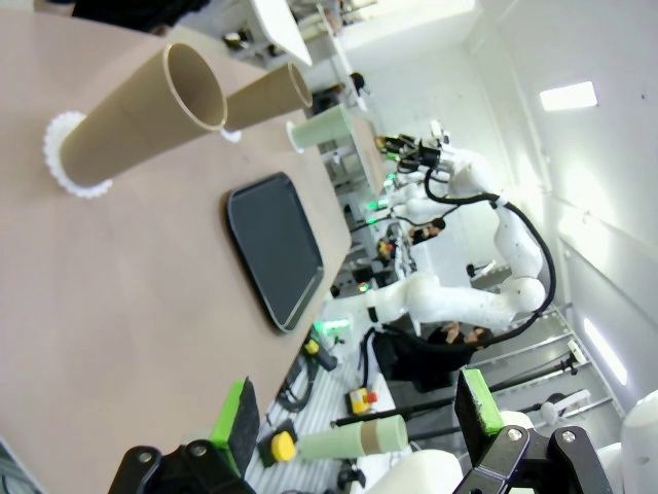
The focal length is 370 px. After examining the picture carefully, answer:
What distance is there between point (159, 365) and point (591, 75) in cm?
310.1

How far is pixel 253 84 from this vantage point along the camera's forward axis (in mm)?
598

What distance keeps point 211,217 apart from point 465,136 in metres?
5.033

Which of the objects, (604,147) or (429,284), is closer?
(429,284)

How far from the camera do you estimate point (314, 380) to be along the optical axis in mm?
1012

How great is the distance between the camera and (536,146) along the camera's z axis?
348.7 cm

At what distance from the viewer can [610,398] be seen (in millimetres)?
2509

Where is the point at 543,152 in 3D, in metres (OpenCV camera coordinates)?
(2.281, -1.057, 3.435)

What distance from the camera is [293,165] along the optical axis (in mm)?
945

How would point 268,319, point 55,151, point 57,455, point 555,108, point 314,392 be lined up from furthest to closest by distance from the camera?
point 555,108
point 314,392
point 268,319
point 55,151
point 57,455

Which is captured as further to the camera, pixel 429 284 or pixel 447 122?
pixel 447 122

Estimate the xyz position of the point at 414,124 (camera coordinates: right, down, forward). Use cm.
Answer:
(121.1, -179.5, 495.1)

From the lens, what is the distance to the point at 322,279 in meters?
0.858

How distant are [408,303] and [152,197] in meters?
0.851

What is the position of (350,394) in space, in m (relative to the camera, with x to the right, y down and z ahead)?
(0.076, 0.491, 1.239)

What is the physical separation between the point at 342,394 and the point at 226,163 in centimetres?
87.7

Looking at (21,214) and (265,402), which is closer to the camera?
(21,214)

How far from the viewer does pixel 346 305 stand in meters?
1.192

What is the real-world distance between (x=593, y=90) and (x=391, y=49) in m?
2.470

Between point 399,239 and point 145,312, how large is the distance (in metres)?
2.826

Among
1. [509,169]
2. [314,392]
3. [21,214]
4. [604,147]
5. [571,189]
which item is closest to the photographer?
[21,214]

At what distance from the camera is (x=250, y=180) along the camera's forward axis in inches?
27.39

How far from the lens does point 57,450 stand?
212mm
